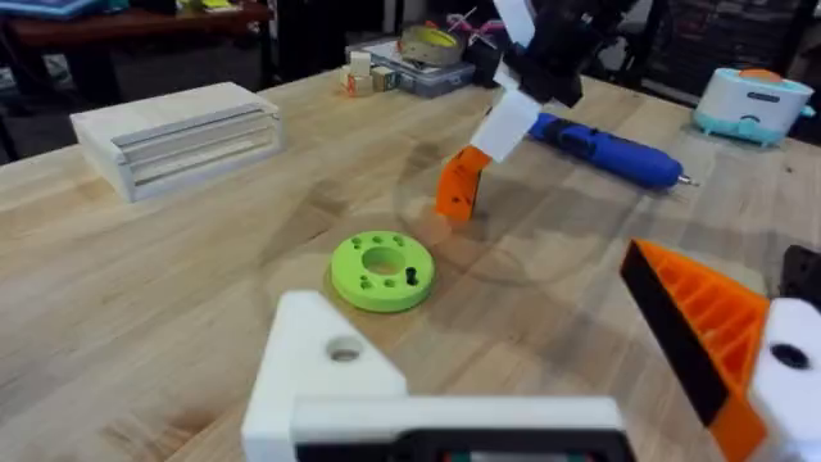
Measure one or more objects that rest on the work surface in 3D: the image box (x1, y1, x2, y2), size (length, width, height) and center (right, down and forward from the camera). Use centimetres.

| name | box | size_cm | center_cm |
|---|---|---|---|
| green plastic ring | [331, 231, 435, 313] | [8.5, 8.1, 2.2] | [-2.3, 3.5, 40.1] |

